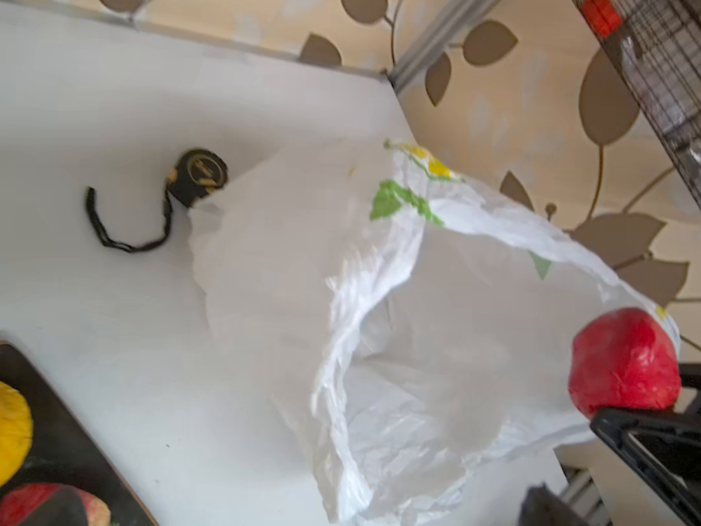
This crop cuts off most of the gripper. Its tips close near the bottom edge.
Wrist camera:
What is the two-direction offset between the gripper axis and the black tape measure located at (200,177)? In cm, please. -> left: 10.5 / down: 4.0
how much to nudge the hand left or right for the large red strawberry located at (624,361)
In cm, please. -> right: 14.9
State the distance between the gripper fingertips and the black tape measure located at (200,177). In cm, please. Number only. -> 40.6
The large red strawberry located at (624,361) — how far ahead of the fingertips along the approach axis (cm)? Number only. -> 9.6
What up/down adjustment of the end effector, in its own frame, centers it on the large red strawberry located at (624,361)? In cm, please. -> down: 3.8
